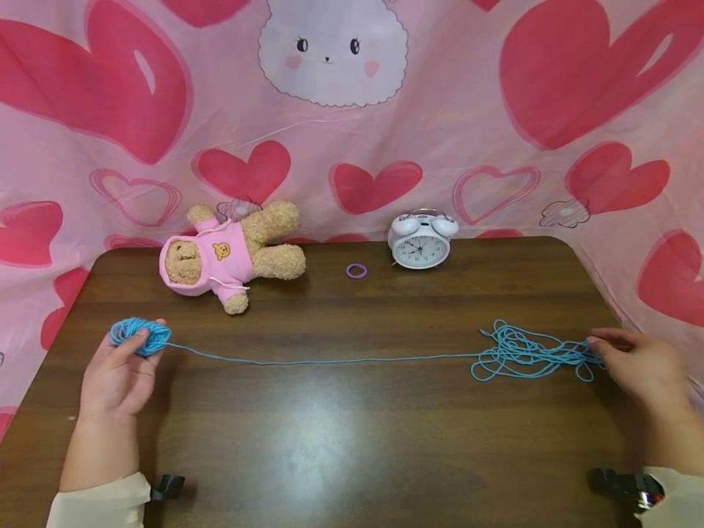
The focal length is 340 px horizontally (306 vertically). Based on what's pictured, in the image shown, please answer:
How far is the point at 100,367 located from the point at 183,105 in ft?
1.259

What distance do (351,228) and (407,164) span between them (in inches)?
7.17

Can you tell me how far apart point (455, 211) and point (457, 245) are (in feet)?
0.375

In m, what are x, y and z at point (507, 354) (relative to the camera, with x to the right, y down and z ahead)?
(0.253, 0.166, 0.588)

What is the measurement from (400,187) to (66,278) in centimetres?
64.4

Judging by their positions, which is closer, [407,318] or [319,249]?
[407,318]

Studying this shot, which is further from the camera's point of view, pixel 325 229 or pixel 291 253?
pixel 325 229

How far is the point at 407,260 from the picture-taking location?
2.188ft

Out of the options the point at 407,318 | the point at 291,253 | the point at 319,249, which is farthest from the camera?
the point at 319,249

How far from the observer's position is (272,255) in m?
0.565

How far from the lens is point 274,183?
1.943ft

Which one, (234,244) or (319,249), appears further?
(319,249)

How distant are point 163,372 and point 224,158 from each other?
404mm

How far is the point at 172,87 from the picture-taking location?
38.8 centimetres

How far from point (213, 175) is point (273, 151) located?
0.114 metres

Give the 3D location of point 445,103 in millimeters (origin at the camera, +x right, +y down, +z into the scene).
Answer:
(122, -234, 459)

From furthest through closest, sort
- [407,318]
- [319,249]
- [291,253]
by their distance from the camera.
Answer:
[319,249] > [407,318] > [291,253]

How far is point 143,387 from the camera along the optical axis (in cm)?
42.8

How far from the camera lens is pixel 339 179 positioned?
55.6 centimetres

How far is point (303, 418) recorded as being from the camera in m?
0.508

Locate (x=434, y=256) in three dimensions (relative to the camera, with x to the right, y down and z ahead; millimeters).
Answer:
(155, -16, 663)

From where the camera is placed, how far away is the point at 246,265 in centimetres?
59.6

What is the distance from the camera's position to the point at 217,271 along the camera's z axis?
0.594m
